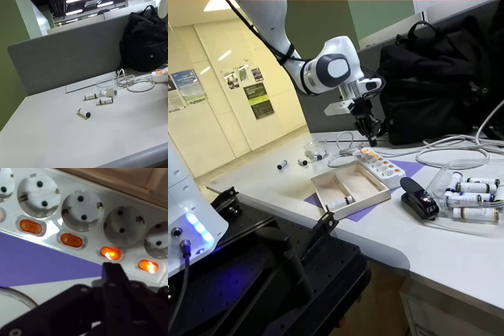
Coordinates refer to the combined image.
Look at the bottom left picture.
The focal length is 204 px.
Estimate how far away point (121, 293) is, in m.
0.119
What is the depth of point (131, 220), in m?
0.200
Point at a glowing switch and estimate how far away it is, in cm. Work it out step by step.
Pixel: (110, 253)
Endpoints: (100, 249), (121, 257)
Apparent size = √((121 − 100)² + (257 − 249)²) = 22 px
True size ≈ 2.3 cm
Depth = focal length × true size ÷ apparent size = 204 × 2.3 ÷ 22 = 21.3 cm
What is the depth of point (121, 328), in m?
0.082
